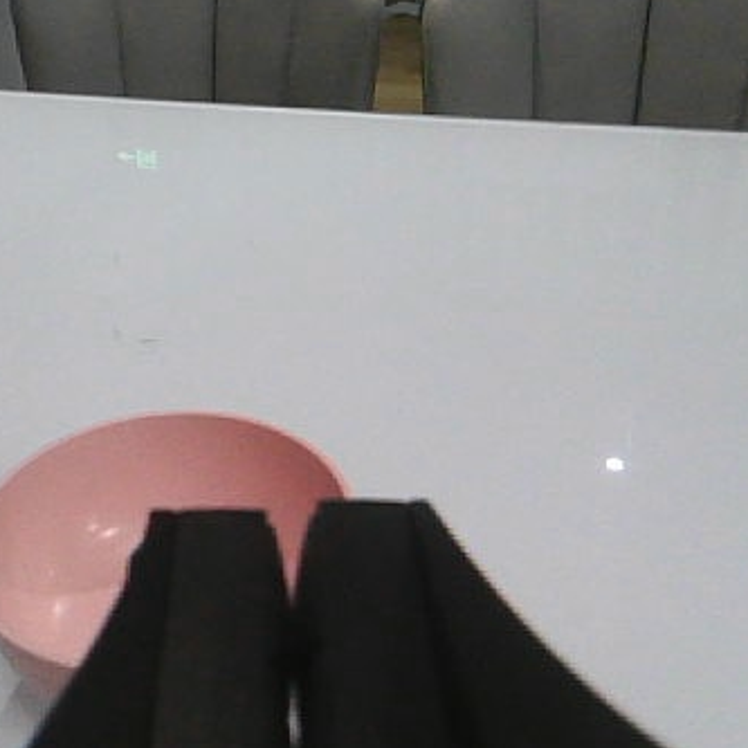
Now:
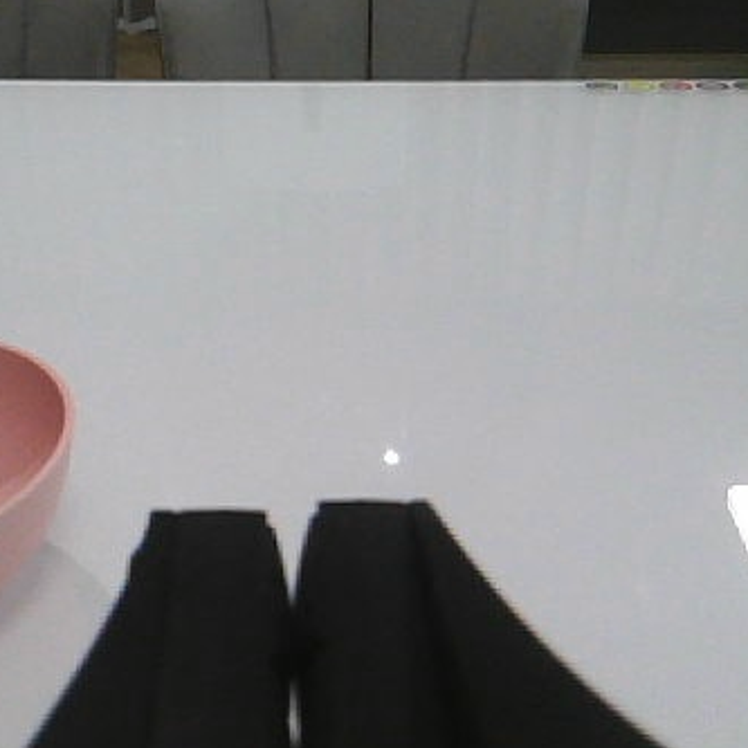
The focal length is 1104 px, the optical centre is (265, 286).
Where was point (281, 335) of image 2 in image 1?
[546, 422]
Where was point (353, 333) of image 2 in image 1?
[622, 428]
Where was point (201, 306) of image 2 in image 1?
[464, 380]
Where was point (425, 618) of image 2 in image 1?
on the gripper
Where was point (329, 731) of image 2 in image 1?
on the gripper
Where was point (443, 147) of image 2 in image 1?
[725, 210]
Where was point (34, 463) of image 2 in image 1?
hidden
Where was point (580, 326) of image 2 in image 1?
out of view
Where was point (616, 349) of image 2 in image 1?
out of view
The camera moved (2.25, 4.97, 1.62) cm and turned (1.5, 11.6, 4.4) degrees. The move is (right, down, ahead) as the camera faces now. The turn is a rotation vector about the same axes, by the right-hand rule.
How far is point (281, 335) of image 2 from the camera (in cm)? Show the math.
In image 1: (546, 422)
Lens distortion: small
Without the rotation = (546, 422) rotated by (-1.5, -11.6, -4.4) degrees = (328, 434)
Disparity in y = 434 - 335 = 99 px
Pixels from centre = 434 - 286 = 148 px
Depth = (focal length * move down - pixels from centre * move ahead) / disparity = (1104 * 4.97 - 148 * 1.62) / 99 = (5486.88 - 239.76) / 99 = 5247.12 / 99 = 53.0 cm
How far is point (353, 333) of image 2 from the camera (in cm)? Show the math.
In image 1: (622, 428)
Lens distortion: small
Without the rotation = (622, 428) rotated by (-1.5, -11.6, -4.4) degrees = (399, 432)
Disparity in y = 432 - 333 = 99 px
Pixels from centre = 432 - 286 = 146 px
Depth = (focal length * move down - pixels from centre * move ahead) / disparity = (1104 * 4.97 - 146 * 1.62) / 99 = (5486.88 - 236.52) / 99 = 5250.36 / 99 = 53.0 cm
